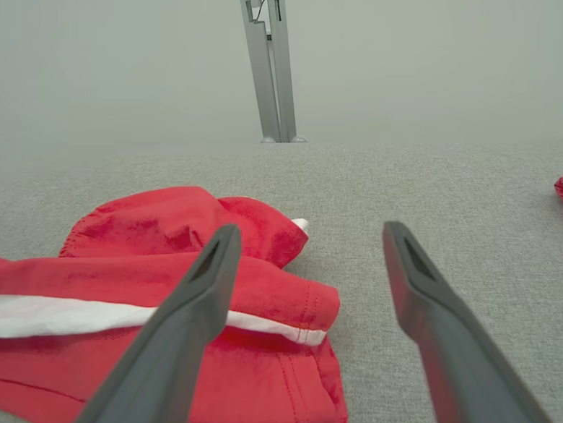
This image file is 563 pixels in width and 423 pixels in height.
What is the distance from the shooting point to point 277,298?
192mm

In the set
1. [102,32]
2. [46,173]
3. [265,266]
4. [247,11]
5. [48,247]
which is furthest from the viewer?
[102,32]

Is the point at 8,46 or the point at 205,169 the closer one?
the point at 205,169

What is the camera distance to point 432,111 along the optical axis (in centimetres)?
68.4

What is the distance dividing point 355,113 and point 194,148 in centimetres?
37.5

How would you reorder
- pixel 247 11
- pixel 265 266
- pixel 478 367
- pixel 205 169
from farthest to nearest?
pixel 247 11
pixel 205 169
pixel 265 266
pixel 478 367

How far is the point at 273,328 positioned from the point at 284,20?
1.977ft

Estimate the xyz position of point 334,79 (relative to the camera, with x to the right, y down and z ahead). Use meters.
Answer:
(0.103, -0.255, 0.682)

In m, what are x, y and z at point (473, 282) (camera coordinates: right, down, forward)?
(0.135, 0.050, 0.244)

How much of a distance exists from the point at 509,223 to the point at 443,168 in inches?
3.96

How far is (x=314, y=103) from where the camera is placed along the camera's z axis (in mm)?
719

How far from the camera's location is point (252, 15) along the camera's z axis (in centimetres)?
63.9

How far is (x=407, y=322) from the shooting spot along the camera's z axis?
85 mm

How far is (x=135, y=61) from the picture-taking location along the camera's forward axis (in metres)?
0.728

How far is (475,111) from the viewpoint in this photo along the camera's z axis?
26.34 inches

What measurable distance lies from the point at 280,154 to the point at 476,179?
0.218m

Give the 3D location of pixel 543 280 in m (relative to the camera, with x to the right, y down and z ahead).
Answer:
(0.184, 0.049, 0.239)

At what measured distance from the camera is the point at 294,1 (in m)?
0.615

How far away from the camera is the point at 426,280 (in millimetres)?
83

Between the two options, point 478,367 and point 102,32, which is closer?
point 478,367

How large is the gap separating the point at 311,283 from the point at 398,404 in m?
0.080

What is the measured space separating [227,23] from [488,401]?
2.361 feet

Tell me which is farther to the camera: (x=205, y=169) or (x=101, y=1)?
(x=101, y=1)
